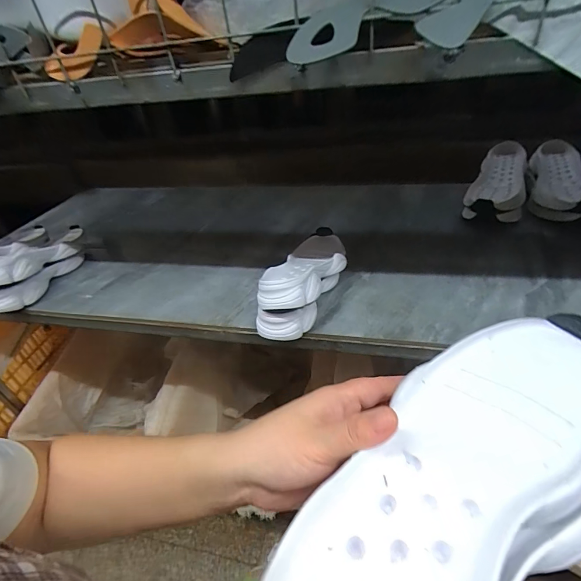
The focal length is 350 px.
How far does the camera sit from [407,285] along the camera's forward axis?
648mm

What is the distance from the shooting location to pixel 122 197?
122.5 cm

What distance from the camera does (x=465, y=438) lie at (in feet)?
0.730

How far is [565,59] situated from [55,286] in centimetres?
94.2

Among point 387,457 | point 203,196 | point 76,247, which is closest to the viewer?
point 387,457

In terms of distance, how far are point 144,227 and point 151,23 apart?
28.01 inches

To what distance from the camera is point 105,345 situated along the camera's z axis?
4.575 feet

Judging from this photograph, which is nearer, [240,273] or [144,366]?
[240,273]

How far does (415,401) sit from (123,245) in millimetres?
976

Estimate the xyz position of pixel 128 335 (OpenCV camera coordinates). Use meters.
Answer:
(-0.654, 0.182, 1.403)

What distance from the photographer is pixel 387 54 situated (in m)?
0.322

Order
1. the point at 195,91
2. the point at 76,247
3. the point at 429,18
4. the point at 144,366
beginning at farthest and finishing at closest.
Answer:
the point at 144,366
the point at 76,247
the point at 195,91
the point at 429,18

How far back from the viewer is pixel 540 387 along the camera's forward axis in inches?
9.50

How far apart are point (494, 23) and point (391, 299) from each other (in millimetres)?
405

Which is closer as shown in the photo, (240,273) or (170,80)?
(170,80)

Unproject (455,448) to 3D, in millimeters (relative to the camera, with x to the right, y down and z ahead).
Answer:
(103, 99, 218)

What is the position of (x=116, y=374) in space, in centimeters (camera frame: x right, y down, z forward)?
(-70.2, 33.9, 140.9)

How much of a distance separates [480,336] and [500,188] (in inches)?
28.17

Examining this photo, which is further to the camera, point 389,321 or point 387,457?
point 389,321

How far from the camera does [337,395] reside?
242 mm

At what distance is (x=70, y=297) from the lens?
0.752 metres

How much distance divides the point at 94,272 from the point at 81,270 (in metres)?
0.038

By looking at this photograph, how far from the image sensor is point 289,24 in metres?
0.323
